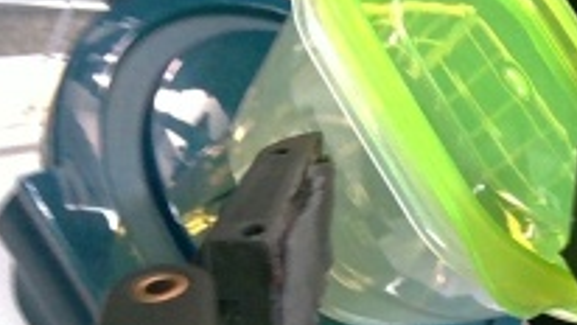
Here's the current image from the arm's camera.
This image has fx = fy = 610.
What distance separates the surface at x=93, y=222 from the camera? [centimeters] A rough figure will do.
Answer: Approximately 14 cm.
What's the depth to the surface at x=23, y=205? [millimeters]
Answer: Approximately 134 mm.
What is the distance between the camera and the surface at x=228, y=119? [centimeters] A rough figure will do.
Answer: Approximately 18 cm.
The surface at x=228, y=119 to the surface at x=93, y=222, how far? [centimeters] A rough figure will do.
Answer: Approximately 5 cm.
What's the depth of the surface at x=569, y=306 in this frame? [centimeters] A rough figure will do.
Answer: Approximately 12 cm.
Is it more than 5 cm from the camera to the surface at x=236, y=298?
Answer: Yes.
